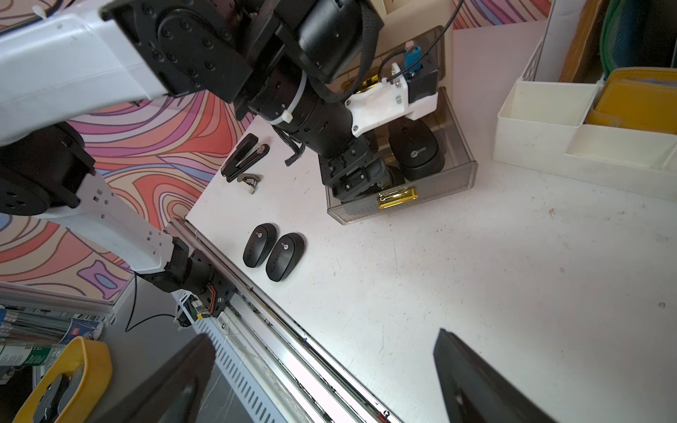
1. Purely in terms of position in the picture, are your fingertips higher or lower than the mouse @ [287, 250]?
lower
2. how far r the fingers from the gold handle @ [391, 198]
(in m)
around 0.280 m
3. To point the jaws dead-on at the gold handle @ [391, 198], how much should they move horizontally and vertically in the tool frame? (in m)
0.092 m right, 0.054 m down
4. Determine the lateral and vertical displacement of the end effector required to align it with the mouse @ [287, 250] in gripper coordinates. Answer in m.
0.081 m left, 0.184 m down
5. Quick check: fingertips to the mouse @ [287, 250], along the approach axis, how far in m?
around 0.320 m
